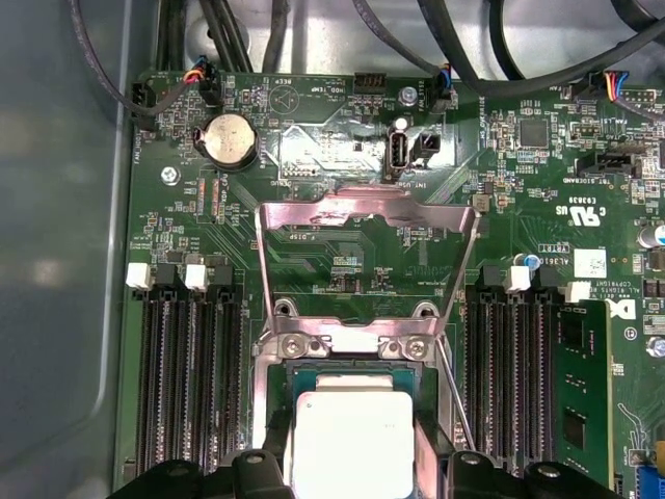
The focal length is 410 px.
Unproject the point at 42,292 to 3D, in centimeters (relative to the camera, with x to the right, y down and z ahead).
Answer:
(-8.4, 1.1, 11.8)

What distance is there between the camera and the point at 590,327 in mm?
137

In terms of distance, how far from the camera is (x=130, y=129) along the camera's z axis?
0.165 meters

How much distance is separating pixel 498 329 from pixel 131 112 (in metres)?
0.164

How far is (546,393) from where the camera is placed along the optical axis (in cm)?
15.6

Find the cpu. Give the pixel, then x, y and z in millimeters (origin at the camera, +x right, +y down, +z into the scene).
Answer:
(353, 438), at (8, 64, 144)

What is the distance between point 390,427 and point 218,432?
0.065 metres

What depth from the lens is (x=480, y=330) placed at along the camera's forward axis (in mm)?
159

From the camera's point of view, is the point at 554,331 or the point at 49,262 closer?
the point at 49,262

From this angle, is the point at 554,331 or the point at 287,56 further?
the point at 287,56

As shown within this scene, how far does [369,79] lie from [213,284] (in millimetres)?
102

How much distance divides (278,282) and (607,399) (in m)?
0.118

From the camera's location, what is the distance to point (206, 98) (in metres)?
0.161

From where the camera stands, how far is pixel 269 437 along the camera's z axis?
0.119m

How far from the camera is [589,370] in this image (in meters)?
0.137

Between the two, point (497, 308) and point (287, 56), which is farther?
point (287, 56)

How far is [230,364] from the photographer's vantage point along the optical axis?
0.158 metres

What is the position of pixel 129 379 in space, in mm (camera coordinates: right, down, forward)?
(-77, 48, 157)
